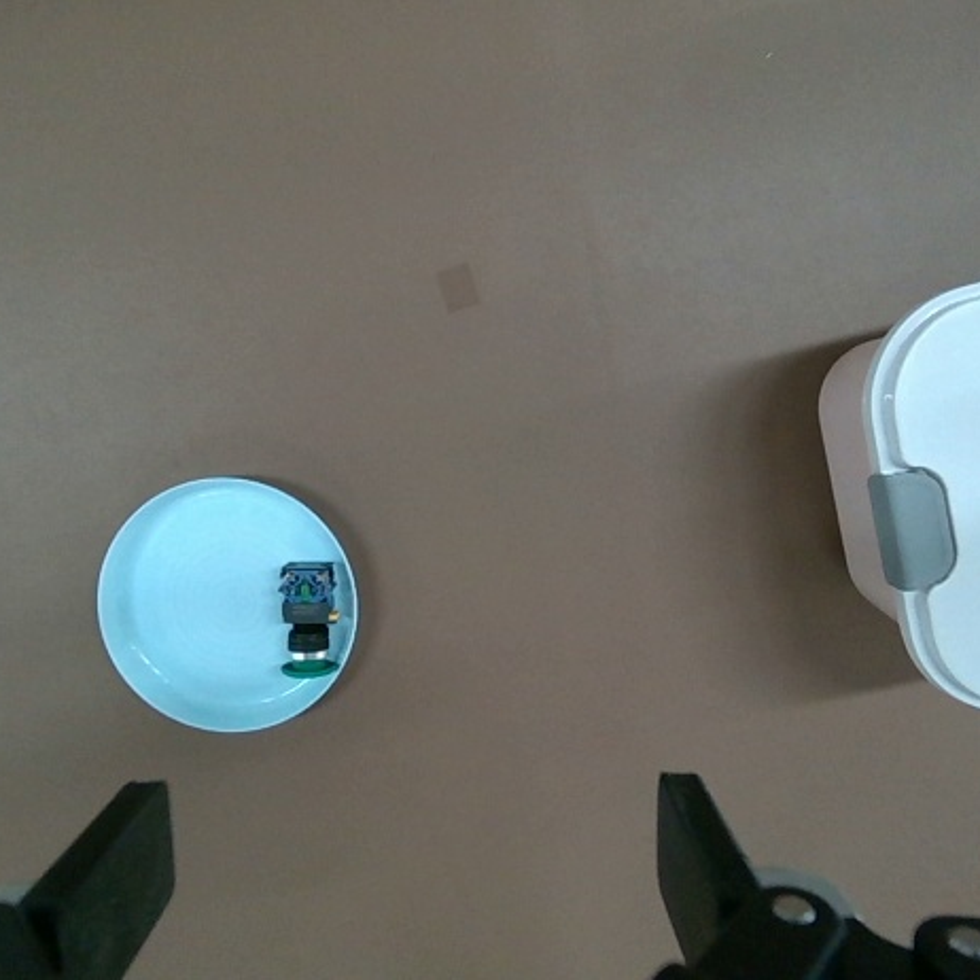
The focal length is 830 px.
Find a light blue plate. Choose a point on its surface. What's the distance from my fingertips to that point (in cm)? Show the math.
Where the fingertips would meet: at (419, 790), depth ≈ 16.4 cm
Light blue plate: at (189, 599), depth ≈ 59.8 cm
Forward = object depth - fingertip depth = 59.8 - 16.4 = 43.4 cm
Right of the fingertips ≈ -19.5 cm
Down from the fingertips ≈ 2.5 cm
Distance = √(forward² + right² + down²) = √(43.4² + (-19.5)² + 2.5²) = 47.6 cm
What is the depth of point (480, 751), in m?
0.610
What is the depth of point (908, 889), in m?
0.619
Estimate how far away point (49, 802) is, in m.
0.618
